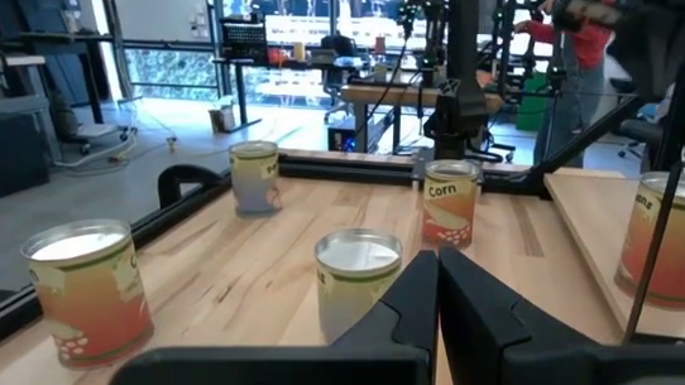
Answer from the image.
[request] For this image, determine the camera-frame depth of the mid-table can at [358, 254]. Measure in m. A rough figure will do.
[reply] 0.31 meters
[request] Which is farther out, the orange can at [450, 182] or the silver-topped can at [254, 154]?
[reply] The silver-topped can
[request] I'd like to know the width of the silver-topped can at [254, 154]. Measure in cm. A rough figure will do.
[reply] 6 centimeters
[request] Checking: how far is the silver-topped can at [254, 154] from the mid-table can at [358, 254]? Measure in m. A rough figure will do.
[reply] 0.31 meters
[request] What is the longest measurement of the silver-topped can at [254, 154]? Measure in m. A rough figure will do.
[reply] 0.10 meters
